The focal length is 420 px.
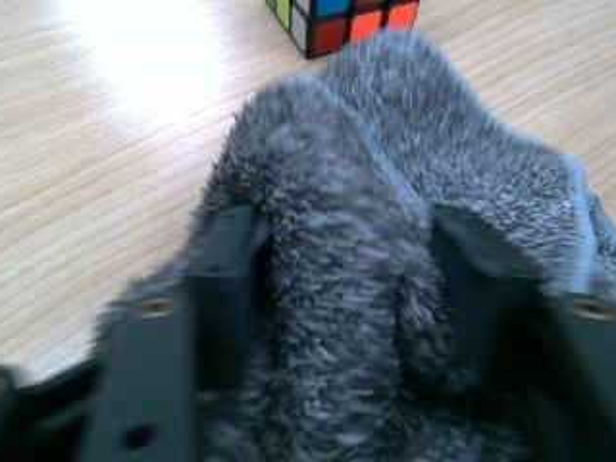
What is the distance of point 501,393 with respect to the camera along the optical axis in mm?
80

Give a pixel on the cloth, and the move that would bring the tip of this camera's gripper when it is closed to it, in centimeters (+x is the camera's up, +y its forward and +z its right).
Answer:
(395, 93), offset (4.9, 1.4, 1.8)

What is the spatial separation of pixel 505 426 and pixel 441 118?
0.090 meters

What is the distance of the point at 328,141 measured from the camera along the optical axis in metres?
0.103

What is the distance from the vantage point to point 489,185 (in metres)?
0.127

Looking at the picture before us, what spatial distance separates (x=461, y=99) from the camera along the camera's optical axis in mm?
136

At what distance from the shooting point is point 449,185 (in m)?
0.122

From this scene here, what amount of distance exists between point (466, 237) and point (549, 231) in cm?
3.9

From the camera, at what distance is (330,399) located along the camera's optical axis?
82 mm

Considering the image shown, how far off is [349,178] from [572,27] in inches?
7.39

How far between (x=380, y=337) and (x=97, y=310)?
0.291ft

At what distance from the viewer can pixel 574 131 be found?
0.171 m

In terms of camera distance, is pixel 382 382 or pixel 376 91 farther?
pixel 376 91

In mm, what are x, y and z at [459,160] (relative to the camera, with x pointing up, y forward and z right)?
(22, 130, 47)

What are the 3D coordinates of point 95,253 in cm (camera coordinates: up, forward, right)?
(-0.7, 13.6, -7.0)

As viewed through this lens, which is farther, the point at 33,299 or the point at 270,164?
the point at 33,299

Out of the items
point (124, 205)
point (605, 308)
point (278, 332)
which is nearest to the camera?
point (605, 308)

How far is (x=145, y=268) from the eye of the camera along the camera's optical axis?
13.4 cm
